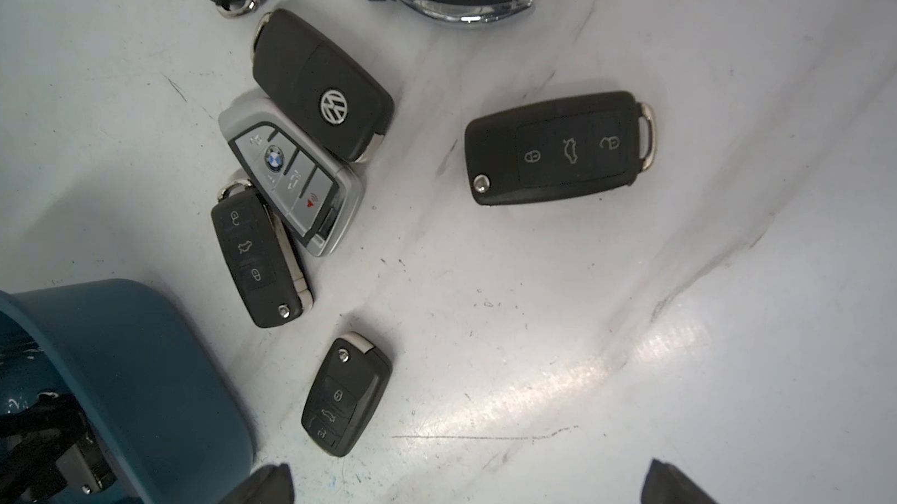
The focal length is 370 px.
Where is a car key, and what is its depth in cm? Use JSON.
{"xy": [552, 151], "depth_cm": 13.5}
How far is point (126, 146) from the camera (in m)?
0.206
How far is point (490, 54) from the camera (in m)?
0.149
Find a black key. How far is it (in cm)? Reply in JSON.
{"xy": [323, 90], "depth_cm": 15.2}
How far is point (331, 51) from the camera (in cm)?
14.9
